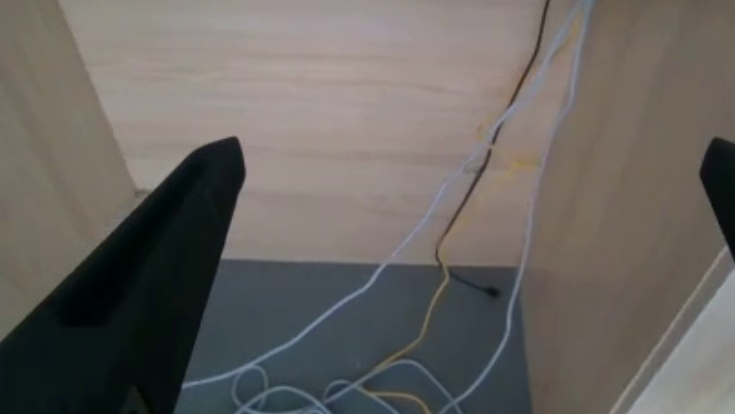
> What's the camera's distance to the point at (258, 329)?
120.3 cm.
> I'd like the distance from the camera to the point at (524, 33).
84.4 cm.
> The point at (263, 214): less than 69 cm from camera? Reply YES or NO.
NO.
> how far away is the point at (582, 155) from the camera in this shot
82.8 cm.
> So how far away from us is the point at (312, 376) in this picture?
113.8 cm.
